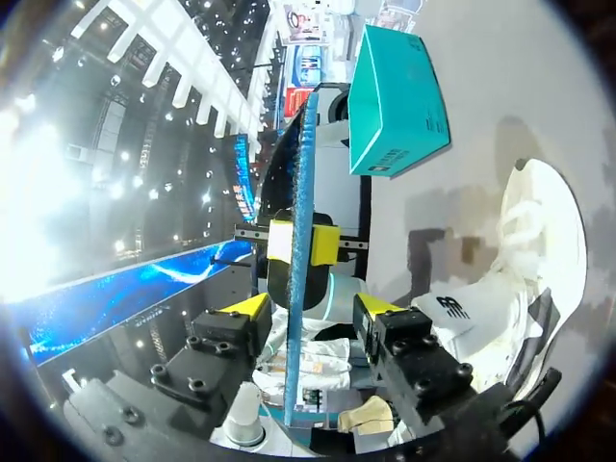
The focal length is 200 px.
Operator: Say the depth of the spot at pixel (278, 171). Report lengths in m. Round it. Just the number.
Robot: 2.67
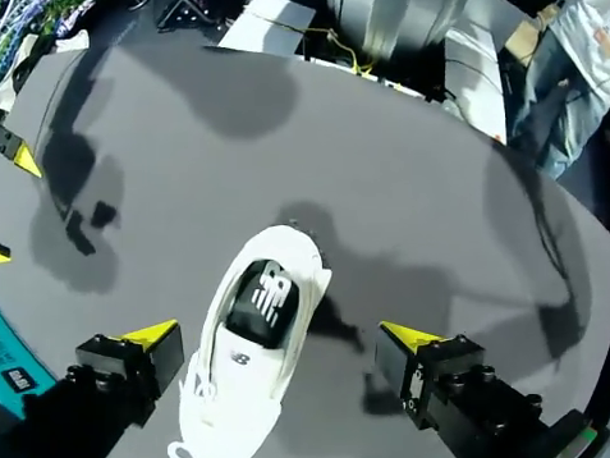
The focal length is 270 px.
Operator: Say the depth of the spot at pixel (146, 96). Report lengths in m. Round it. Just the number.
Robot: 0.32
